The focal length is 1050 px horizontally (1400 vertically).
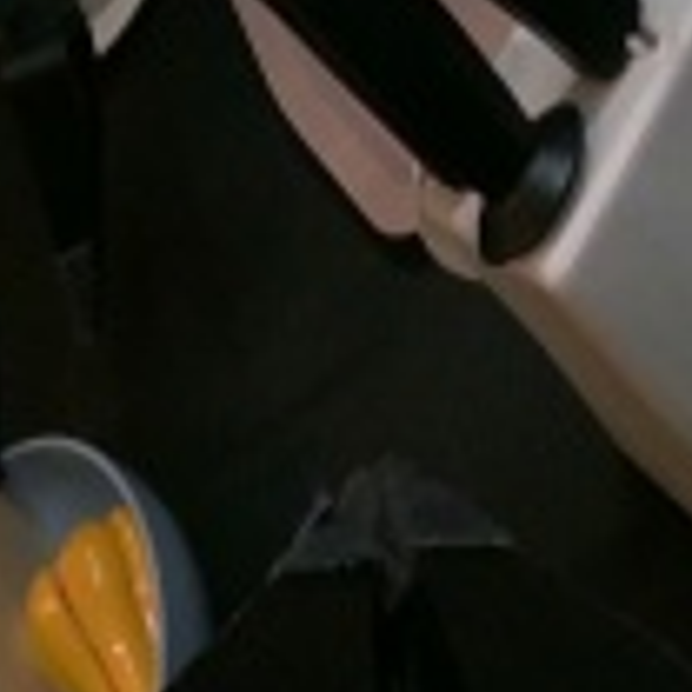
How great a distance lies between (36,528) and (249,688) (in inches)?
10.50

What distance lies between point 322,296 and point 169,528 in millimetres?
77

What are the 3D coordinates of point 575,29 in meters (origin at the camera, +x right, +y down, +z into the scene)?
(0.036, -0.037, 0.165)

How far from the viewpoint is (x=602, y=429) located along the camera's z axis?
0.280 metres

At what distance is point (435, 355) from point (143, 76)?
0.560ft

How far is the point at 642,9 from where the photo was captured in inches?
6.52

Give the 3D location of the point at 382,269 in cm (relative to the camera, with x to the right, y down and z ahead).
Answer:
(1.2, -1.8, 33.3)

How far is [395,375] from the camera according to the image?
12.58 inches

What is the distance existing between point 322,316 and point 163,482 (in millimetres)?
71

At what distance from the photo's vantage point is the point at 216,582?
1.089ft

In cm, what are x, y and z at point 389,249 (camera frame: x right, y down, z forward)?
(1.4, -2.3, 33.4)

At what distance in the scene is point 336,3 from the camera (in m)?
0.151

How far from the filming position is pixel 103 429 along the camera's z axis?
37.7 cm

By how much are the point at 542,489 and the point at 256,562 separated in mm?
94

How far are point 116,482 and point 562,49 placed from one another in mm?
184

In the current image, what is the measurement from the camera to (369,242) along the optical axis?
339 millimetres

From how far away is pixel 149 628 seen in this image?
0.996 ft

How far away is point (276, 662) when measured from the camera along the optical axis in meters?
0.093
